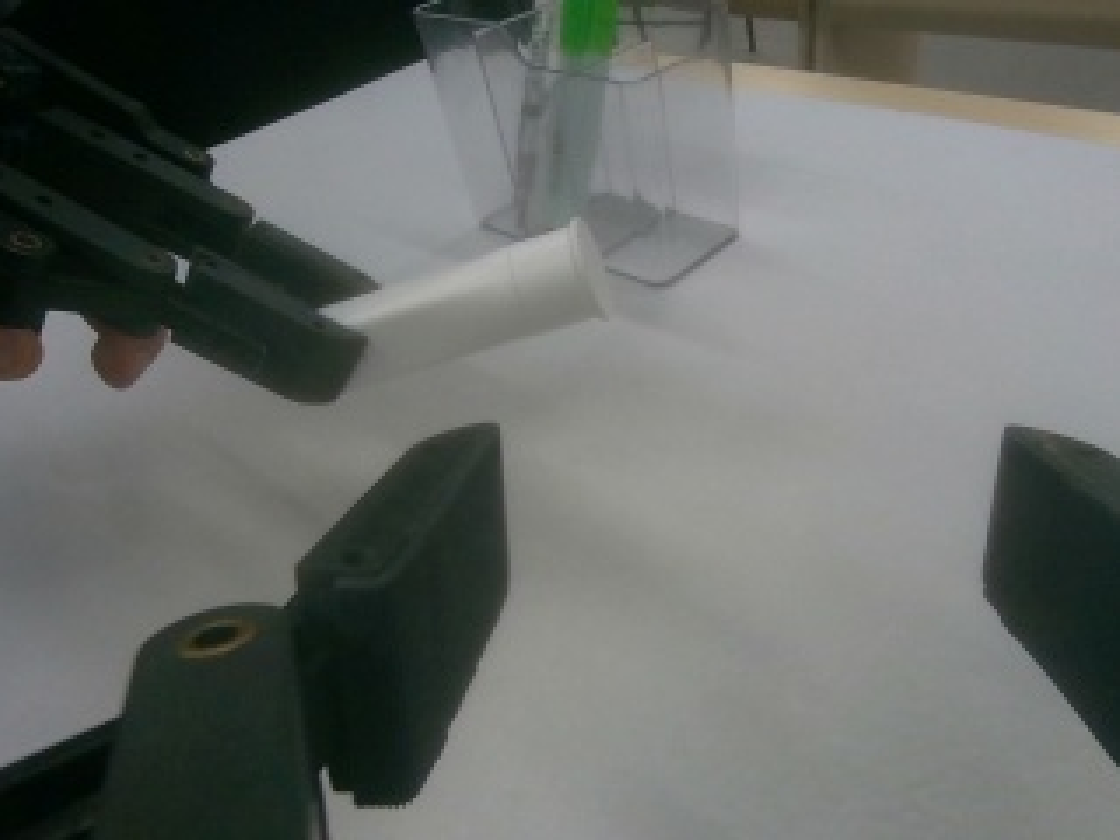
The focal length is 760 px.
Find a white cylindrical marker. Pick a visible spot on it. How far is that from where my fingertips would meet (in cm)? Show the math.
Where the fingertips would meet: at (738, 464), depth ≈ 11.2 cm
White cylindrical marker: at (533, 288), depth ≈ 19.1 cm
Forward = object depth − fingertip depth = 19.1 − 11.2 = 7.9 cm
Right of the fingertips ≈ -4.5 cm
Down from the fingertips ≈ -4.0 cm
Total distance = √(forward² + right² + down²) = √(7.9² + (-4.5)² + (-4.0)²) = 9.9 cm
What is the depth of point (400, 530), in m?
0.071
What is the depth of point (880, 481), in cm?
23.3
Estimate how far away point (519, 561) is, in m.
0.224
